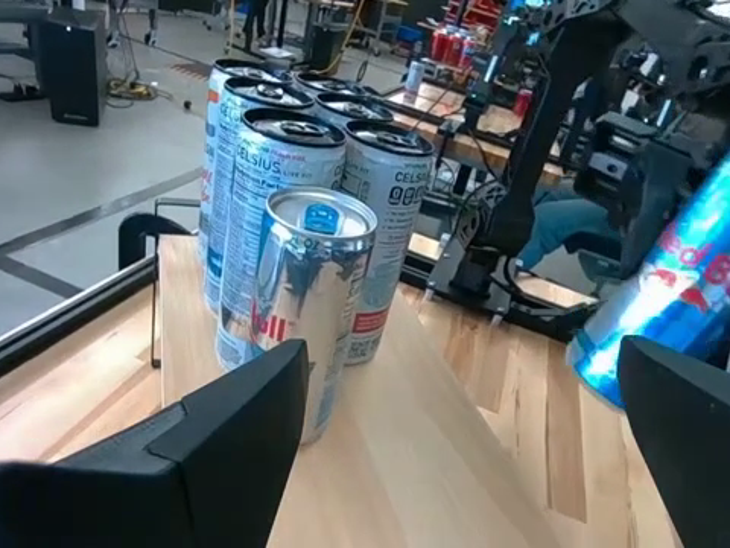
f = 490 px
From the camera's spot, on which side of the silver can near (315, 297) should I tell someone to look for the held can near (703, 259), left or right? right
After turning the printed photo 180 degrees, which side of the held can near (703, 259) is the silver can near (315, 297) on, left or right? right
